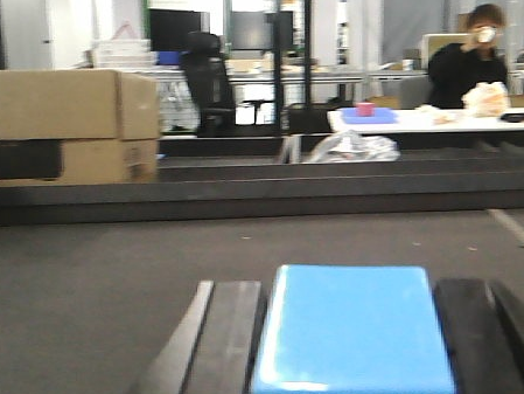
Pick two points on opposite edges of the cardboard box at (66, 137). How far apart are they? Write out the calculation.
Real size ≈ 21.1 cm
Edges: (66, 70), (66, 184)
Size in pixels = 184 - 70 = 114 px
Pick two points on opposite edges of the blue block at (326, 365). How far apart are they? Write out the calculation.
Real size ≈ 2.8 cm
Edges: (254, 365), (448, 365)
Size in pixels = 448 - 254 = 194 px
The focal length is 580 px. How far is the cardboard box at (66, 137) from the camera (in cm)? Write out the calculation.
Distance from the camera = focal length · real size / size in pixels = 580 · 21.1 / 114 = 107.4 cm
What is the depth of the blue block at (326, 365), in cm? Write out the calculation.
Distance from the camera = focal length · real size / size in pixels = 580 · 2.8 / 194 = 8.4 cm
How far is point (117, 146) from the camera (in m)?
1.090
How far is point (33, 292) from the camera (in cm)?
81.5
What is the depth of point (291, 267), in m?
0.109
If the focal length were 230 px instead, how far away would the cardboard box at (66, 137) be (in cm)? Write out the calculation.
Distance from the camera = focal length · real size / size in pixels = 230 · 21.1 / 114 = 42.6 cm
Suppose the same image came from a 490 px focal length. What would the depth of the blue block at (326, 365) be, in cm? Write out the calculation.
Distance from the camera = focal length · real size / size in pixels = 490 · 2.8 / 194 = 7.1 cm
